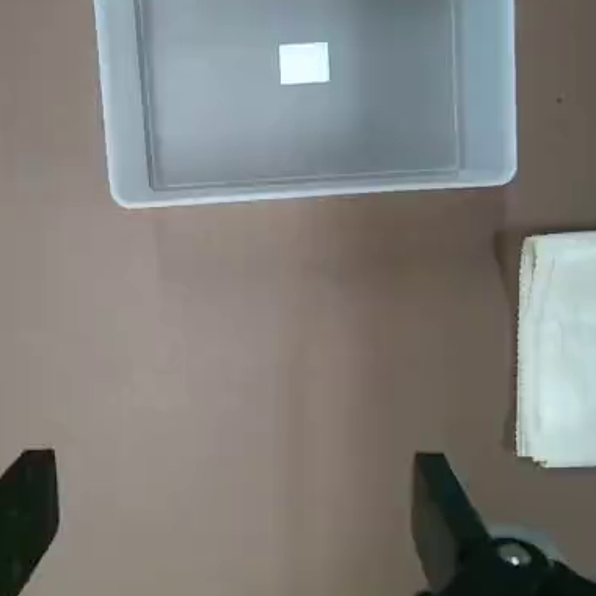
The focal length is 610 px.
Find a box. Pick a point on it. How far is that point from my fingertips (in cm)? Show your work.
Where the fingertips would meet: pixel (238, 461), depth ≈ 15.6 cm
Box: pixel (300, 44), depth ≈ 56.3 cm
Ahead = object depth - fingertip depth = 56.3 - 15.6 = 40.7 cm
Right of the fingertips ≈ 3.5 cm
Down from the fingertips ≈ -25.4 cm
Distance = √(ahead² + right² + down²) = √(40.7² + 3.5² + (-25.4)²) = 48.1 cm
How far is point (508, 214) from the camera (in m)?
0.582
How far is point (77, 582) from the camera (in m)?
0.628
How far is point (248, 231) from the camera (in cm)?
58.3
